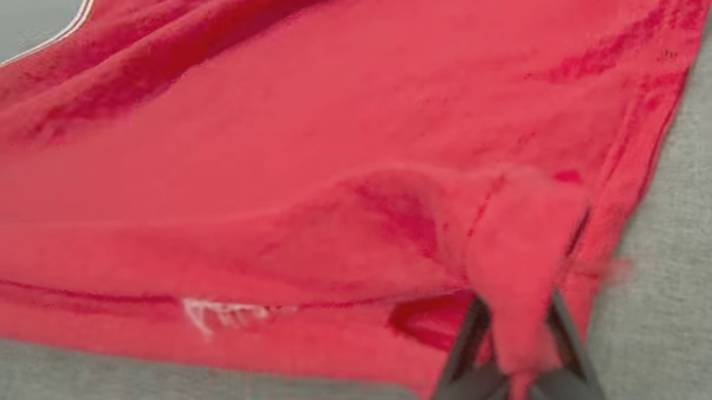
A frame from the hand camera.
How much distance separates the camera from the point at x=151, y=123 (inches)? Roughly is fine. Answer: Approx. 12 inches.
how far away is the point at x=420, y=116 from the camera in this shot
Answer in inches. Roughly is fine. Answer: Approx. 10 inches.
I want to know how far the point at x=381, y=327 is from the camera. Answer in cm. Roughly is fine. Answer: Approx. 17 centimeters.
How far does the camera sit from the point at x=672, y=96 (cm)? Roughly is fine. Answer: Approx. 21 centimeters.
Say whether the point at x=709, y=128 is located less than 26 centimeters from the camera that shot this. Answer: Yes.
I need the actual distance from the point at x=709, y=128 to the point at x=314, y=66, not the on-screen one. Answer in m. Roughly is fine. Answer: Approx. 0.19 meters.
